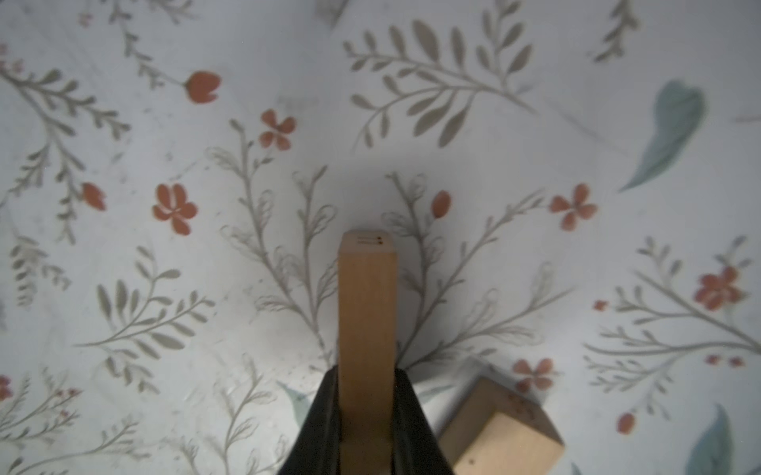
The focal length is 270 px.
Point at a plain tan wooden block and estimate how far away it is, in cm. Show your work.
Pixel: (368, 409)
Edge pixels: (338, 353), (394, 353)
Span in the image = 394 - 338 = 56 px
True span ≈ 1.5 cm
Distance = focal length * true span / span in the image = 270 * 1.5 / 56 = 7.2 cm
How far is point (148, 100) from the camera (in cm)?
8.7
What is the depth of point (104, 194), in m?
0.095
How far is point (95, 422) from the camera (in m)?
0.120
